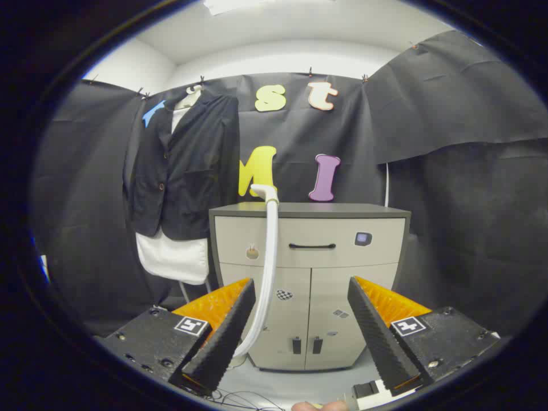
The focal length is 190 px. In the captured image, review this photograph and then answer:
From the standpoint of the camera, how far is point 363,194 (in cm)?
97.2

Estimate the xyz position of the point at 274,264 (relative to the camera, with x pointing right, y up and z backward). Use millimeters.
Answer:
(-1, -126, -336)

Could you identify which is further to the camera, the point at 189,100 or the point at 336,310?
the point at 189,100

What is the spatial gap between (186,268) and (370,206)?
65.9cm

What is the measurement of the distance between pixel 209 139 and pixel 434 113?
831 millimetres

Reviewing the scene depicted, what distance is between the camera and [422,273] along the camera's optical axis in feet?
1.978

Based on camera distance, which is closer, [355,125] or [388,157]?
[388,157]

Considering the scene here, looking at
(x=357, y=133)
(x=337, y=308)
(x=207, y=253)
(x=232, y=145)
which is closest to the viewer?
(x=337, y=308)

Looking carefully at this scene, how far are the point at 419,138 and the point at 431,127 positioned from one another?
93 millimetres

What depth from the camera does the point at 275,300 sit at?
476 mm

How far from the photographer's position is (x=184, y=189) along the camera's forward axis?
54.2 centimetres

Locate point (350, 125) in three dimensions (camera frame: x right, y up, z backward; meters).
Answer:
(0.439, 0.561, -0.967)

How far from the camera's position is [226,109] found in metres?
0.580

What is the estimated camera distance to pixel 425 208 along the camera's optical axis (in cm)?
61.7

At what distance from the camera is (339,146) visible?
987 mm

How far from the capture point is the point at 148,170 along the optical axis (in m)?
0.557

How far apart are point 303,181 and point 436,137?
719mm

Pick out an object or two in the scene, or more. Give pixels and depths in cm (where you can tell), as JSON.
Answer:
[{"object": "dark jacket", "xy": [186, 165], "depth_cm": 55.3}, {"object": "beige cabinet", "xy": [329, 268], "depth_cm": 44.2}, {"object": "white power strip", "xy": [380, 394]}, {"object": "white shirt", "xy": [172, 260], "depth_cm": 54.2}]
